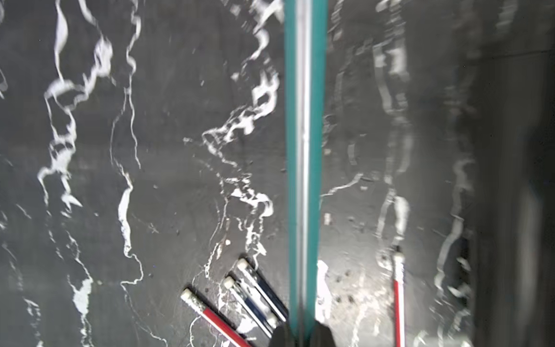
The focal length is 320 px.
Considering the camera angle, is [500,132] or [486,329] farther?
[486,329]

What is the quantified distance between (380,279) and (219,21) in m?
0.205

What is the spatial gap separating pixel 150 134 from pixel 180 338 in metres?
0.147

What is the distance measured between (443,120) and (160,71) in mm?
193

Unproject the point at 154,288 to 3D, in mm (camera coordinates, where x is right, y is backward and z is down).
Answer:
(-90, -249, 79)

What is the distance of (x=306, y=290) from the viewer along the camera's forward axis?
8.2 centimetres

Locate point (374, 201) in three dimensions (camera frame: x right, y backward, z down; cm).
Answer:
(7.0, -22.8, 1.9)

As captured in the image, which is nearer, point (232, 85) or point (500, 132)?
point (500, 132)

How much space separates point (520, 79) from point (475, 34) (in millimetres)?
67

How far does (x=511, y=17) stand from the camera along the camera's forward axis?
0.646 ft

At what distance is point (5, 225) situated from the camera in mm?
242

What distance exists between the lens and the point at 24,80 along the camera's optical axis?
22.0cm

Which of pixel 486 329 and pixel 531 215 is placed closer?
pixel 531 215

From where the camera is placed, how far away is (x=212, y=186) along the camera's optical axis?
0.756 feet

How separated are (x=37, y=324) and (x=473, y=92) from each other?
1.159 ft

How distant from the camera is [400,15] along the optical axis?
0.658ft

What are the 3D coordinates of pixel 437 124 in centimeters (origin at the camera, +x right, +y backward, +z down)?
(11.2, -21.4, -3.2)

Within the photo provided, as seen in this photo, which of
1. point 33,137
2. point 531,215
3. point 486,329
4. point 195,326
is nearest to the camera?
point 531,215

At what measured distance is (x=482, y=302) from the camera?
0.201 meters

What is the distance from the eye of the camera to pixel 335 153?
0.727 feet

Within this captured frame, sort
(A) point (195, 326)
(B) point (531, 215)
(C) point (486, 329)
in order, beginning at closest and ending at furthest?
(B) point (531, 215)
(C) point (486, 329)
(A) point (195, 326)

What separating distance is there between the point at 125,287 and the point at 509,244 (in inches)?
10.11

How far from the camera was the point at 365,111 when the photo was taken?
8.45 inches
